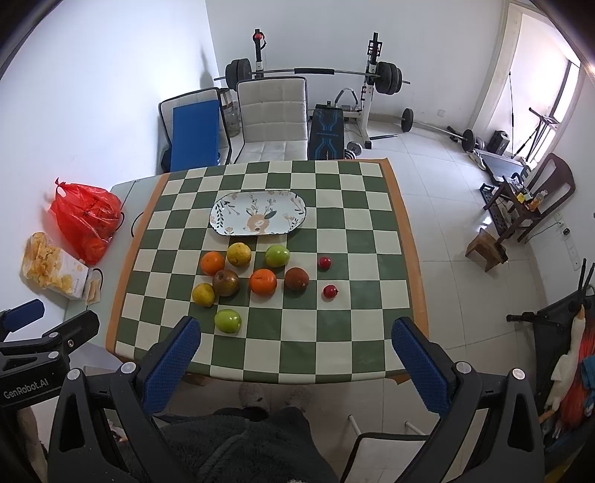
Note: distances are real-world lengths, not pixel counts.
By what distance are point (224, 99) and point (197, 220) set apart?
1.74m

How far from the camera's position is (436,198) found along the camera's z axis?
62.25 inches

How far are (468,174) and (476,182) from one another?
0.12 meters

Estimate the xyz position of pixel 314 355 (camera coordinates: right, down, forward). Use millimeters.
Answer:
(40, 222, 455)

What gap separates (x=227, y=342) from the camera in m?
0.47

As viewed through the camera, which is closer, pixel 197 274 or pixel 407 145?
pixel 197 274

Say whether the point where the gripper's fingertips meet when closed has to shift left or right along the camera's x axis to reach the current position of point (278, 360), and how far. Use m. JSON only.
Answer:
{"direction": "left", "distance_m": 0.038}

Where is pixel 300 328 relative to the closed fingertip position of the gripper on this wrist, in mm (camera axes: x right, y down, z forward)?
(9, 133, 356)

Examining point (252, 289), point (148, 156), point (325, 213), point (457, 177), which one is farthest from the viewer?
point (457, 177)

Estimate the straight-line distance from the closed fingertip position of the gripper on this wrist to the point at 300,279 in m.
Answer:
0.37

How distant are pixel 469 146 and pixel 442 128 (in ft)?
1.38

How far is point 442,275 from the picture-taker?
1.26 m

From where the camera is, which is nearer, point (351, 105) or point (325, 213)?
point (325, 213)

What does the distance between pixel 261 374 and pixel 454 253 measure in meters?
1.51

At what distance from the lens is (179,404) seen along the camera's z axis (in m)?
0.92

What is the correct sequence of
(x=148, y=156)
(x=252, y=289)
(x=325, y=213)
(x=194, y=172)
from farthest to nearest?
1. (x=148, y=156)
2. (x=194, y=172)
3. (x=325, y=213)
4. (x=252, y=289)

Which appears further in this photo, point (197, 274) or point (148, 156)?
point (148, 156)

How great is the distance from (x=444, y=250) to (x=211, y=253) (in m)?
1.47

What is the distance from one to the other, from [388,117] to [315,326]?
2.54 metres

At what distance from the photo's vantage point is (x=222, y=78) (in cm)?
149.1

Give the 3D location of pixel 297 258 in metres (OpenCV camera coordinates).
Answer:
(0.004, 0.015, 0.569)

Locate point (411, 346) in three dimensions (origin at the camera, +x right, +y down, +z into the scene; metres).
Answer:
(0.053, 0.043, 0.089)

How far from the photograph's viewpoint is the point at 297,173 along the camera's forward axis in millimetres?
716

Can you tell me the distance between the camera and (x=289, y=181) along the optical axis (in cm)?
69.9

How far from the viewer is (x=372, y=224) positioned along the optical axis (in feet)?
2.01

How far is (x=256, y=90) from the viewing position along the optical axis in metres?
1.02

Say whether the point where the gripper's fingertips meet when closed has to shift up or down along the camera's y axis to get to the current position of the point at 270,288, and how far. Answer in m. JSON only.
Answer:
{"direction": "down", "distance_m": 0.044}
